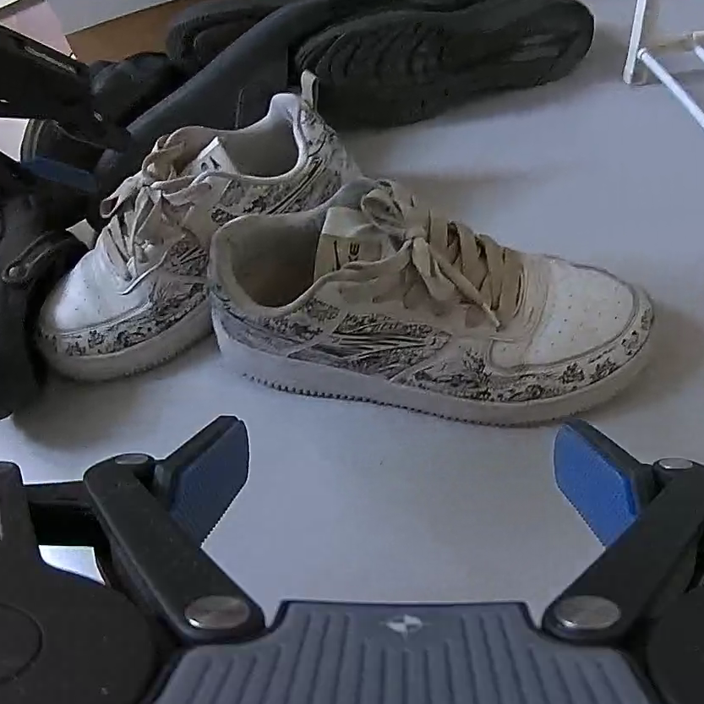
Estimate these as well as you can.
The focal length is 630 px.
Prompt: If both were the same real size, which would look bigger in the photo: the marble-print sneaker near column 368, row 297 or the chunky black shoe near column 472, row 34?
Response: the marble-print sneaker

Prompt: To centre the chunky black shoe in the photo, should the camera be panned right or left?
Response: right

Prompt: Moving at the same steady speed straight from the camera, which could the gripper reach last, the chunky black shoe or the marble-print sneaker?
Response: the chunky black shoe

Prompt: After applying np.flipud to the image, which would appear lower, the marble-print sneaker or the chunky black shoe?
Response: the chunky black shoe

